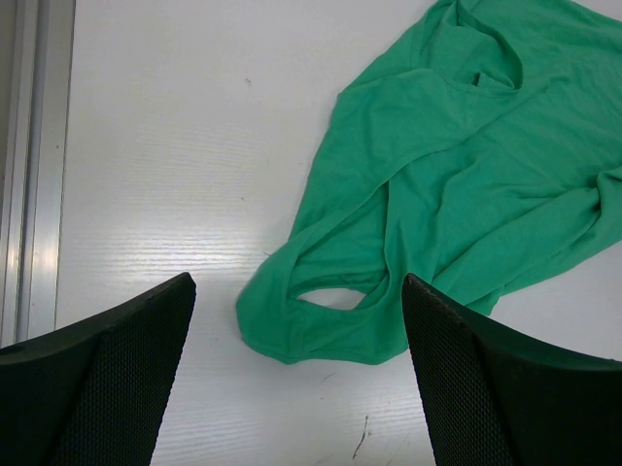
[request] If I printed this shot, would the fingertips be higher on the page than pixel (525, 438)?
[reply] yes
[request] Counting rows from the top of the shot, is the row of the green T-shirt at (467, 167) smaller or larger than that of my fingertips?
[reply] smaller
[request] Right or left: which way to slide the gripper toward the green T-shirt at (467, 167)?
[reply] right
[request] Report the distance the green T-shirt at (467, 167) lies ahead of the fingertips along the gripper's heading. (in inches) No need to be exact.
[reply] roughly 9 in
